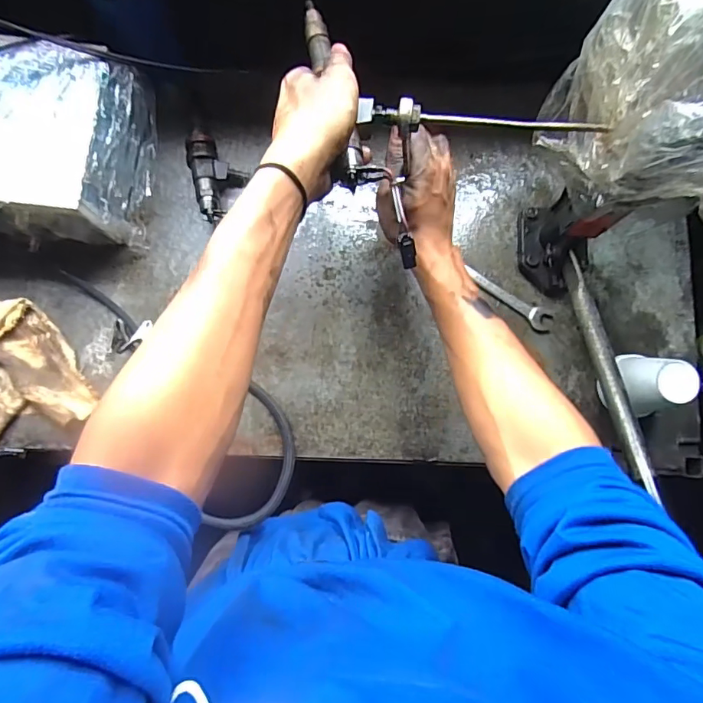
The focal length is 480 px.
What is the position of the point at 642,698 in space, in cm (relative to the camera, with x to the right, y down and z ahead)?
(12.5, 14.9, 20.6)

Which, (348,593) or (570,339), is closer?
(348,593)

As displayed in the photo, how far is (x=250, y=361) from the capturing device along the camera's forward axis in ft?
1.053

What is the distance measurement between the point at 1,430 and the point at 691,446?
835 millimetres

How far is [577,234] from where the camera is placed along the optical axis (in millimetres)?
535

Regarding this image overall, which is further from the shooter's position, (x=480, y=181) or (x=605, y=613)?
(x=480, y=181)

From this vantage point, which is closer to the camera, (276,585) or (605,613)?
(605,613)

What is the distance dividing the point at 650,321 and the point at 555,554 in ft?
1.460

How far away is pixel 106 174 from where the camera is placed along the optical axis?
21.29 inches

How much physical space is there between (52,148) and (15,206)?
0.242 ft

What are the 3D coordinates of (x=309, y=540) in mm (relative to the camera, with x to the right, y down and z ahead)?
(-45, 204, 518)

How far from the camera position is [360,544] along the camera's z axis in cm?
51.2

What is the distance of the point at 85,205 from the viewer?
20.15 inches

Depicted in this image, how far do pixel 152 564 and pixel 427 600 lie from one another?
225 mm

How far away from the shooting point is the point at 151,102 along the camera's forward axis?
0.598 metres

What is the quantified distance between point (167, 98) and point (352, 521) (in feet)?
1.878

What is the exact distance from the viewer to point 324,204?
62.2 centimetres

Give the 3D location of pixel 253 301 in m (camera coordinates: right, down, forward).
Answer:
(-0.065, -0.033, 0.318)

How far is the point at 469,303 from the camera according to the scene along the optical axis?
44.7cm

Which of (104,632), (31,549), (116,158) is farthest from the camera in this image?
(116,158)

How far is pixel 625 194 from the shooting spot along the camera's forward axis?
44.6cm

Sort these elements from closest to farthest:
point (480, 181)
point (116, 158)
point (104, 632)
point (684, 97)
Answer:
1. point (104, 632)
2. point (684, 97)
3. point (116, 158)
4. point (480, 181)

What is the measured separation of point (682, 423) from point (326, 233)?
501mm
